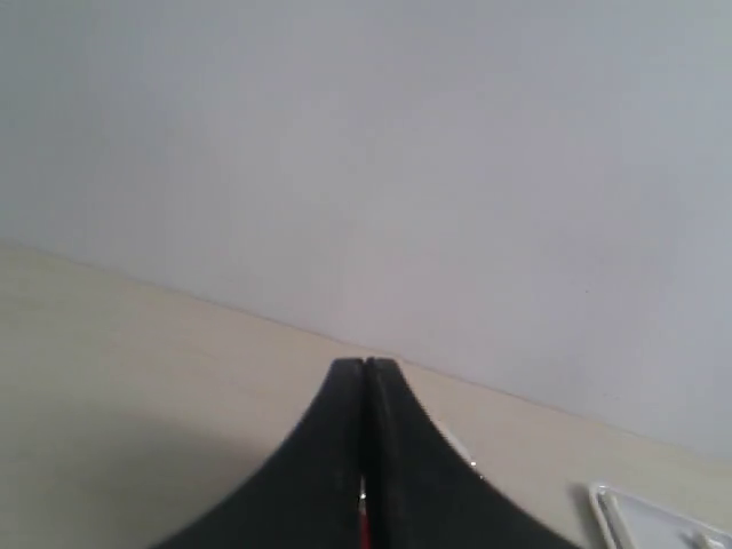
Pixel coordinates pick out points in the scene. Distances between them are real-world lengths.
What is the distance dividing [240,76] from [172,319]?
0.268 metres

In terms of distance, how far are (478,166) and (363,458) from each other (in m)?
0.557

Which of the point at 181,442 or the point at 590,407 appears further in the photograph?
the point at 590,407

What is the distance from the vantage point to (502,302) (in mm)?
698

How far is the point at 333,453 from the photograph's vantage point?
3.12 inches

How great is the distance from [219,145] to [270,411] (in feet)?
0.915

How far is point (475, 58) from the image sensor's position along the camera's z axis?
57.6 centimetres

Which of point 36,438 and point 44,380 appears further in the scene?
point 44,380

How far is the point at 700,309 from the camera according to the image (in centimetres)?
71.5

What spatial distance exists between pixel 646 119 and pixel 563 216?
13.3 cm

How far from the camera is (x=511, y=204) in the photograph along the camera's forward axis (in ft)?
2.115

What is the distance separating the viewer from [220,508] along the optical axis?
0.215ft

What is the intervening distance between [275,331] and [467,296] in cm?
23.7

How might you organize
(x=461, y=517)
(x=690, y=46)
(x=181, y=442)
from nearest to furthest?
(x=461, y=517) → (x=181, y=442) → (x=690, y=46)

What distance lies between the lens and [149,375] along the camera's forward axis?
51.9 cm

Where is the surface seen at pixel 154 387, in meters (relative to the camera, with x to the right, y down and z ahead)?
(-0.187, 0.124, 0.507)

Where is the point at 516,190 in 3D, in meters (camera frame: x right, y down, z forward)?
(0.172, -0.066, 0.638)

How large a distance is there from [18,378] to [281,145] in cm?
32.1

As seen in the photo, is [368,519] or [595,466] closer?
[368,519]

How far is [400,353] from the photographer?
722 mm

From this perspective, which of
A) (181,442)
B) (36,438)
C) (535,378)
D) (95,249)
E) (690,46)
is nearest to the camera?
(36,438)

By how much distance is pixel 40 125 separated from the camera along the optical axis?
1.907ft

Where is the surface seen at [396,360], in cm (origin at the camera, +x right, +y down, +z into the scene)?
(4.1, 14.2, 71.7)
